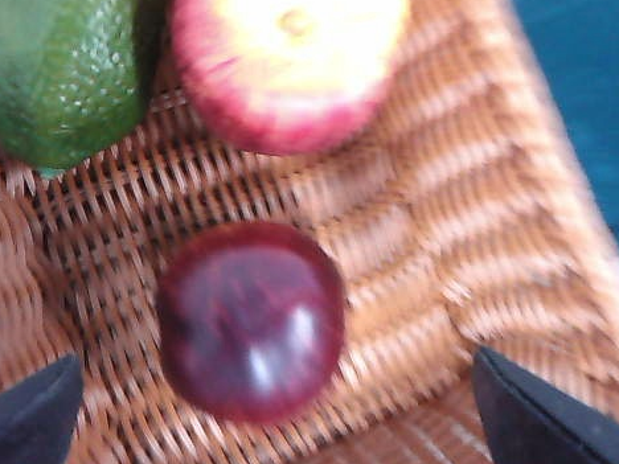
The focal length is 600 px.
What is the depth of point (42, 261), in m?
0.209
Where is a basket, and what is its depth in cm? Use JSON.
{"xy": [402, 304], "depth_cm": 22.7}
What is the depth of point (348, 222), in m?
0.228
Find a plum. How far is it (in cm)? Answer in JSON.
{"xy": [250, 320], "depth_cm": 15.7}
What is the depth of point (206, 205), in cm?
22.1
